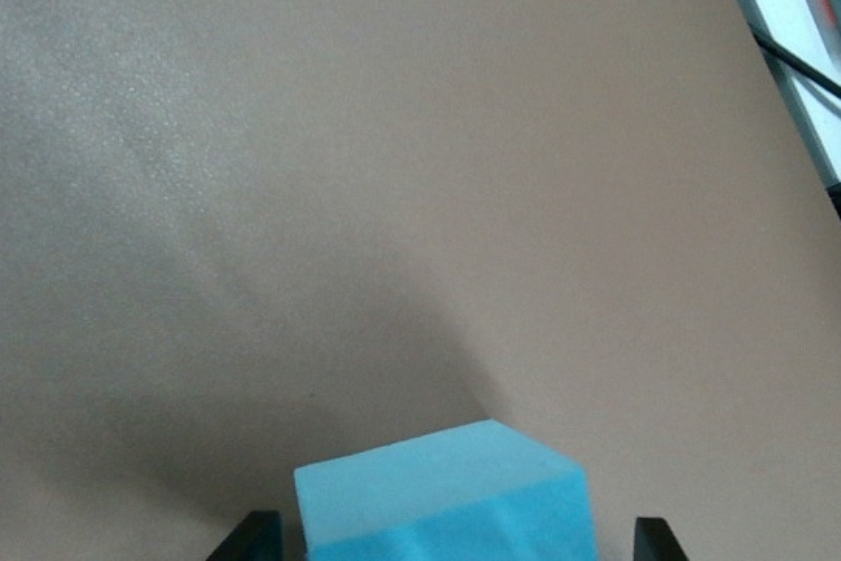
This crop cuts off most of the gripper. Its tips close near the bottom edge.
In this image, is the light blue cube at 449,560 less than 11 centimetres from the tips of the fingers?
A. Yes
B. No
A. Yes

